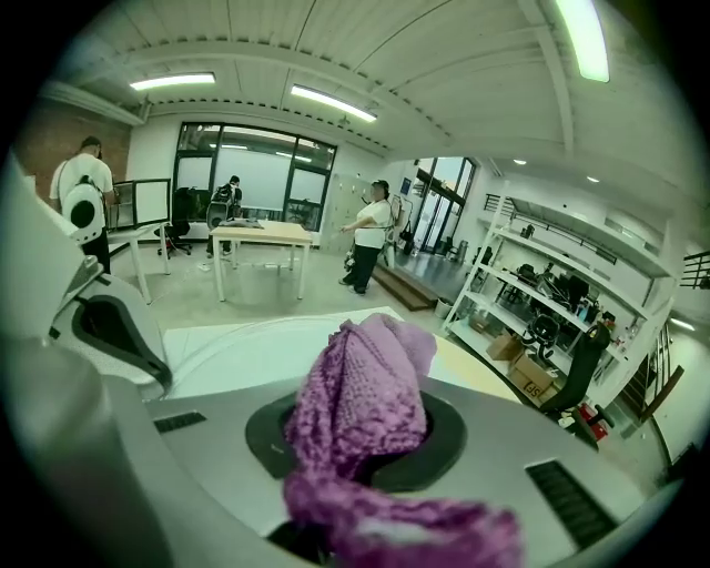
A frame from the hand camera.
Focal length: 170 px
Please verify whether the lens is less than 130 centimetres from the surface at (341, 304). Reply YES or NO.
NO
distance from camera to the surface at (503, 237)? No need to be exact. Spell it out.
one hundred sixty-three centimetres
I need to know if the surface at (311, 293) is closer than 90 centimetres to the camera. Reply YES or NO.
NO
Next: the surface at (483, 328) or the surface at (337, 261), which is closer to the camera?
the surface at (483, 328)
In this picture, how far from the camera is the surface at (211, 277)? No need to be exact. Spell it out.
one hundred eighty-seven centimetres
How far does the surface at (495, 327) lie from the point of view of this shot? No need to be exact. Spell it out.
two hundred five centimetres
